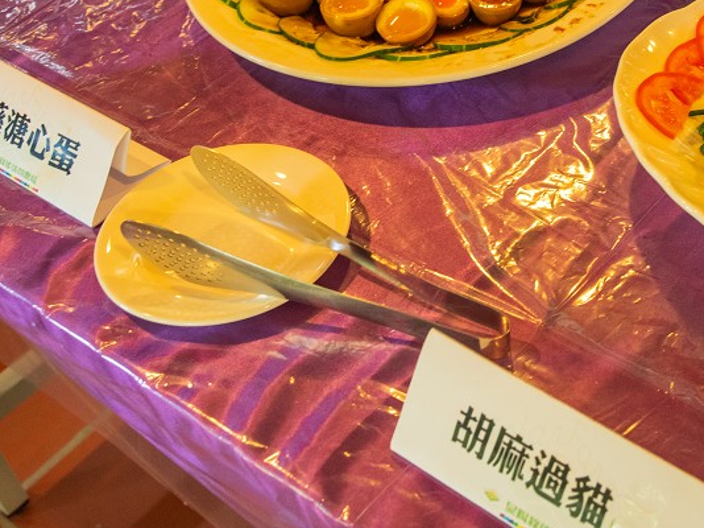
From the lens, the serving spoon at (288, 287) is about 841mm away.
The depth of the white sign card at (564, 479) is 728mm.
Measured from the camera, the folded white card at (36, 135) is 958mm away.
